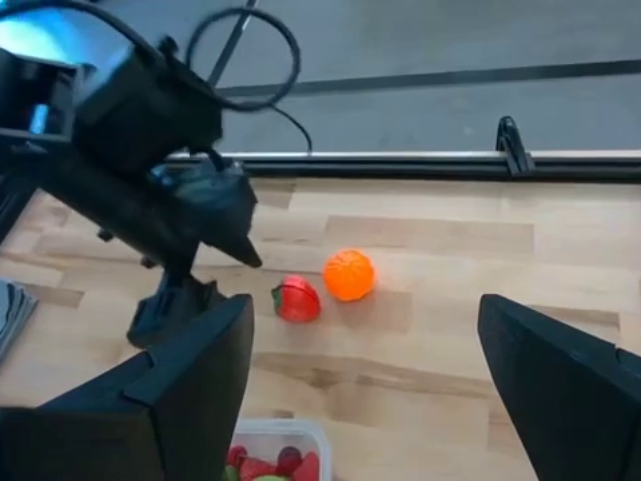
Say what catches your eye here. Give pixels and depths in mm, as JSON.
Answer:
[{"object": "red fruit", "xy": [297, 299], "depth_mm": 431}]

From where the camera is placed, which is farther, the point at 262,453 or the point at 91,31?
the point at 91,31

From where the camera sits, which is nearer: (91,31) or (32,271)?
(32,271)

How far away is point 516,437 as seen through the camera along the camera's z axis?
34.8 centimetres

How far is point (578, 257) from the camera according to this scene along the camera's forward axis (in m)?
0.41

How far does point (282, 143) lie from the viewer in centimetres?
193.4

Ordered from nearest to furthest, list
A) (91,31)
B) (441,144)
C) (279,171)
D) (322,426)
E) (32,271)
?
1. (322,426)
2. (279,171)
3. (32,271)
4. (441,144)
5. (91,31)

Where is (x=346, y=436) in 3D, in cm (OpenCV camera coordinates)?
(2.3, 17.5, 38.7)

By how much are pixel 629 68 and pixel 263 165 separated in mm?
1746

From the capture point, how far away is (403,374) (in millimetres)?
399

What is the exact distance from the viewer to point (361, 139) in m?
1.83

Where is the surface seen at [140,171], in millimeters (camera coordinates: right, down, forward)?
(-125, -48, 308)

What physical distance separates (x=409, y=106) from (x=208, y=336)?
191.1 cm

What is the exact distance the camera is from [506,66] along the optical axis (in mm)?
1809

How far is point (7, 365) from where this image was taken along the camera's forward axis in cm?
54.3

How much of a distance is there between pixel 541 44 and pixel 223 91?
1.52m

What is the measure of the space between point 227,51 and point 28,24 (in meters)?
1.94

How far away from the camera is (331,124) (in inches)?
75.61
